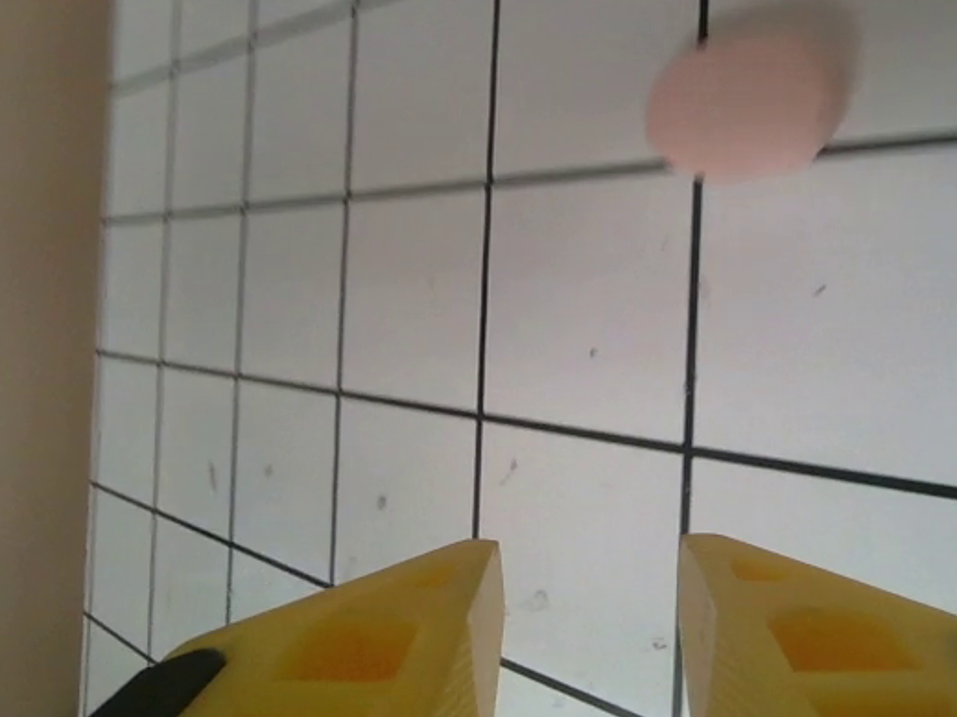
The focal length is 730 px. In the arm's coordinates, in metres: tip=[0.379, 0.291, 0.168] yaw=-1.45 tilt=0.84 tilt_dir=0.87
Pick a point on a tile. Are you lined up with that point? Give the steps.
Tile: pixel (589, 622)
Going straight down, the gripper lands at: (900, 465)
Gap right in the picture ≈ -0.116 m
Gap up in the picture ≈ -0.065 m
Picture right, in the arm's axes = (cos(yaw), sin(yaw)) = (cos(-1.45), sin(-1.45)) = (0.121, -0.993)
Picture up, in the arm's axes = (-sin(yaw), cos(yaw)) = (0.993, 0.121)
Move = gap right · picture right + gap up · picture up = -0.116 · (0.121, -0.993) + (-0.065) · (0.993, 0.121) = (-0.079, 0.107) m
Goal = tip + move = (0.379, 0.291) + (-0.079, 0.107) = (0.300, 0.398) m
Length of the move = √((-0.079)² + 0.107²) = 0.133 m
Lined up (within 0.02 m)? 0.133 ≥ 0.02, so no
